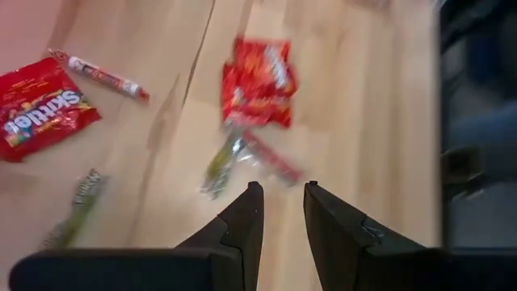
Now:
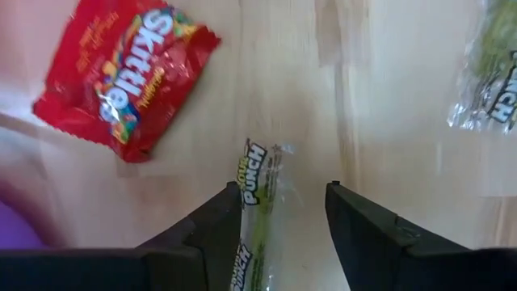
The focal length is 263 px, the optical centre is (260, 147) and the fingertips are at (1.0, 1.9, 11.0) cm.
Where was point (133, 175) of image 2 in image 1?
[2, 168]
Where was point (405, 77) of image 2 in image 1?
[181, 168]
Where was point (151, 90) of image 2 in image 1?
[48, 126]
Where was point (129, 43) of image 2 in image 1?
[47, 99]
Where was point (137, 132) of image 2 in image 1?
[25, 143]
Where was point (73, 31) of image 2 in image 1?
[12, 78]
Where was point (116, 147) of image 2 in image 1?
[3, 148]
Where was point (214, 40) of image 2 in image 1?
[97, 117]
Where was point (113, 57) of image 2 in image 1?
[32, 101]
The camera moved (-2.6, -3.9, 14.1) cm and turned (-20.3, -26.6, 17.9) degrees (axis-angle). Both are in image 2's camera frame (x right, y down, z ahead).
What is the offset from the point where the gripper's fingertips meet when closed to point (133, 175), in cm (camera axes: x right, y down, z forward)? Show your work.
Same point in image 1: (2, 168)
Lens distortion: small
Corrected for the turn = (2, 168) rotated by (20.3, 26.6, -17.9) degrees = (176, 123)
Disparity in y = 123 − 175 = -52 px
Pixels from centre = 123 − 147 = -24 px
Depth = (focal length × move down − pixels from centre × move ahead) / disparity = (263 × (-3.9) − (-24) × 14.1) / (-52) = (-1025.7 − (-338.4)) / (-52) = -687.3 / (-52) = 13.2 cm
Right of the camera = (x − centre x) × depth / focal length = (133 − 260) × 13.2 / 263 = -6.4 cm
Down from the camera = (y − centre y) × depth / focal length = (175 − 147) × 13.2 / 263 = 1.4 cm
Offset = (right, down, depth) − fingertips = (-6.4, 1.4, 13.2) − (1.0, 1.9, 11.0) = (-7.4, -0.5, 2.2) cm
Would the fingertips close on that exact spot? no
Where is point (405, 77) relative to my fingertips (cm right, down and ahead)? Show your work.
Same point in image 1: (181, 168)
Lens distortion: small
Corrected for the turn = (181, 168) rotated by (20.3, 26.6, -17.9) degrees = (300, 78)
Disparity in x = 300 − 405 = -105 px
Pixels from centre = 300 − 260 = 40 px
Depth = (focal length × move right − pixels from centre × move ahead) / disparity = (263 × (-2.6) − 40 × 14.1) / (-105) = (-683.8 − 564) / (-105) = -1247.8 / (-105) = 11.9 cm
Right of the camera = (x − centre x) × depth / focal length = (405 − 260) × 11.9 / 263 = 6.6 cm
Down from the camera = (y − centre y) × depth / focal length = (77 − 147) × 11.9 / 263 = -3.2 cm
Offset = (right, down, depth) − fingertips = (6.6, -3.2, 11.9) − (1.0, 1.9, 11.0) = (5.6, -5.1, 0.9) cm
Would the fingertips close on that exact spot? no
